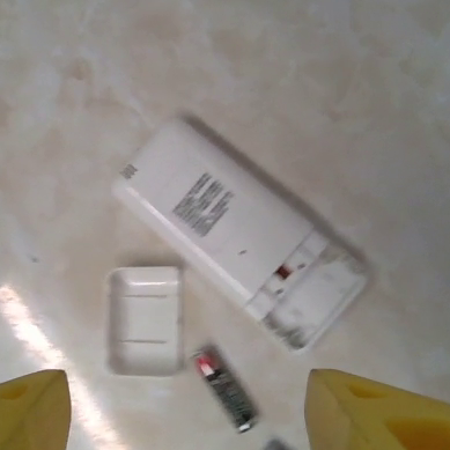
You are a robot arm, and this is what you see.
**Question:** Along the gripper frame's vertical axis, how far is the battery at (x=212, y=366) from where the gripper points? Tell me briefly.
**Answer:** The gripper should go 8.9 cm down.

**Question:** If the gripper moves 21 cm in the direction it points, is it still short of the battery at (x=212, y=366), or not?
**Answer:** No.

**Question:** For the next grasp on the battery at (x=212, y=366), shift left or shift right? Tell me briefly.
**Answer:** Right, judging by the image.

